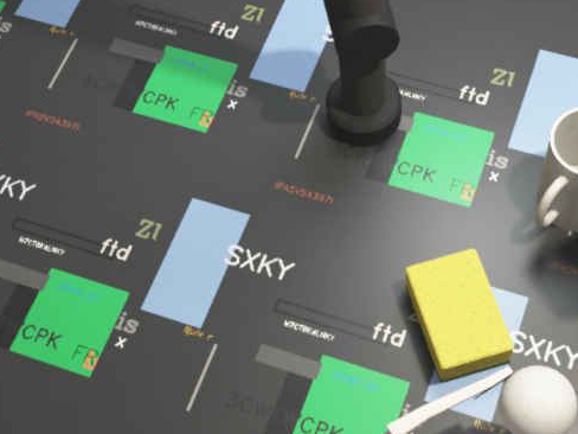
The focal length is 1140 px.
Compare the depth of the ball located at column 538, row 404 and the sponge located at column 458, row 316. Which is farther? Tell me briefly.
The sponge, I'd say.
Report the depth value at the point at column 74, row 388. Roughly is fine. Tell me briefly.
Roughly 45 inches.
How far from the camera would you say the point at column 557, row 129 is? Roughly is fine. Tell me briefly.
I'd estimate 45 inches.
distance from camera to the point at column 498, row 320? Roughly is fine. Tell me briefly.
It's roughly 43 inches from the lens.
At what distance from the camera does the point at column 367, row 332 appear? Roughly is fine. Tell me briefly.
Somewhere near 45 inches.
